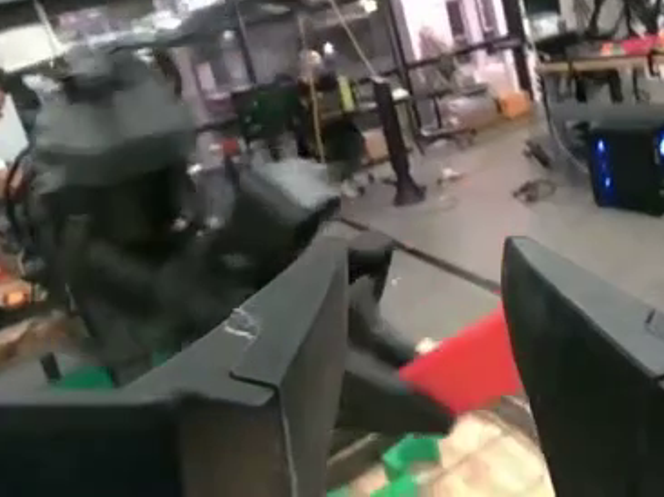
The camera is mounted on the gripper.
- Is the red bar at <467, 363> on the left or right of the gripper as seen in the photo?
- right
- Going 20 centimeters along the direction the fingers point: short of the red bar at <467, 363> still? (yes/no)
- no
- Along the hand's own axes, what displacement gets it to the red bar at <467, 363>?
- right: 2.7 centimeters / down: 11.6 centimeters / forward: 11.6 centimeters
